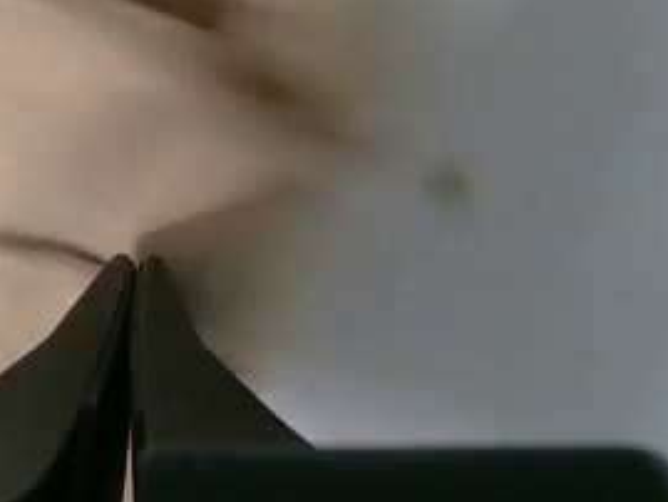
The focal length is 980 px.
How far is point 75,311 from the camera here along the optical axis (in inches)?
4.56

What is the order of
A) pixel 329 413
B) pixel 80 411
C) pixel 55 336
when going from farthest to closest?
pixel 329 413, pixel 55 336, pixel 80 411

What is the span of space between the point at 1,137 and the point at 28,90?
1.1cm

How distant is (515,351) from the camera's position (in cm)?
14.2

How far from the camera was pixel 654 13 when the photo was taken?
0.361 feet

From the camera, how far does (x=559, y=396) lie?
145 mm

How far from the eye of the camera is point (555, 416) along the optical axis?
0.15 m

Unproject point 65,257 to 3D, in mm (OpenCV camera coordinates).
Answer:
(-44, 1, 156)

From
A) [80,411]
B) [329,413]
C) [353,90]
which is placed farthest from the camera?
[329,413]

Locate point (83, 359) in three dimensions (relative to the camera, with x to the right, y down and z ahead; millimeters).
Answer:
(-26, 11, 100)

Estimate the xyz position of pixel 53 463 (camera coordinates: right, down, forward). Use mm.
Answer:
(-21, 16, 72)

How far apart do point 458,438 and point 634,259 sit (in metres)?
0.04

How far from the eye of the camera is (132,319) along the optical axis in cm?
11.7

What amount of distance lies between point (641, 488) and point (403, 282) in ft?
0.35

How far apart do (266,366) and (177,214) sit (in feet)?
0.10

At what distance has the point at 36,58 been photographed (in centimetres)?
13.8

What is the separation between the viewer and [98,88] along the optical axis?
0.14 meters

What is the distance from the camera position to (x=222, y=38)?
12.9cm

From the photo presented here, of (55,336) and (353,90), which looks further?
(353,90)

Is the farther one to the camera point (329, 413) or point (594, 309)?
point (329, 413)

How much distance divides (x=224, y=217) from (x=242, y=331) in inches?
0.82

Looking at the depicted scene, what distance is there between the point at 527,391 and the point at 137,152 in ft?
0.21

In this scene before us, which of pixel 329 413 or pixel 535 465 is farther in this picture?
pixel 329 413
